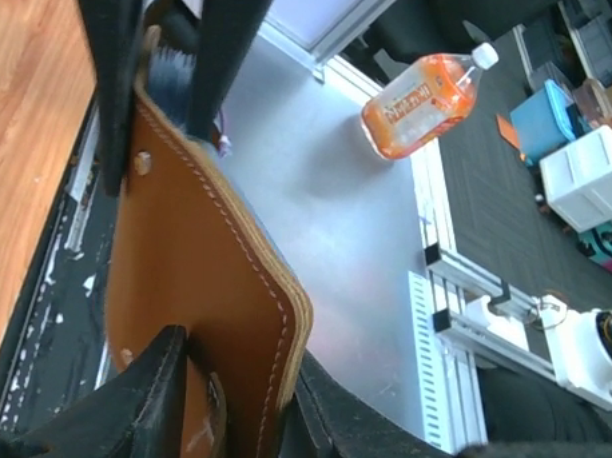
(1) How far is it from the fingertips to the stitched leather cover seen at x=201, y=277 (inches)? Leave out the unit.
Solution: 0.9
